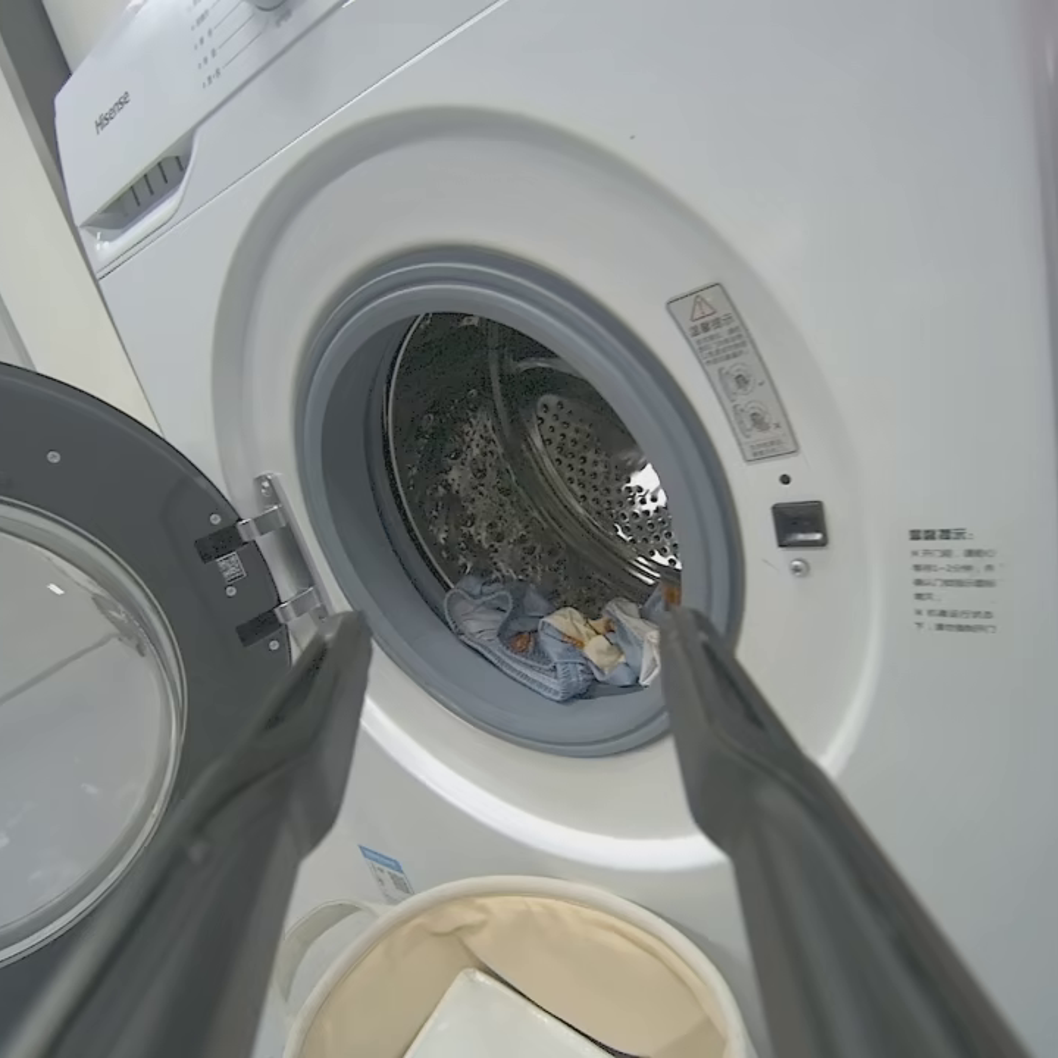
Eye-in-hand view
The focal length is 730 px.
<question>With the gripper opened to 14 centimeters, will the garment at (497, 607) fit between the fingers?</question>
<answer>yes</answer>
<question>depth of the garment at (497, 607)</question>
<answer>61.0 centimeters</answer>
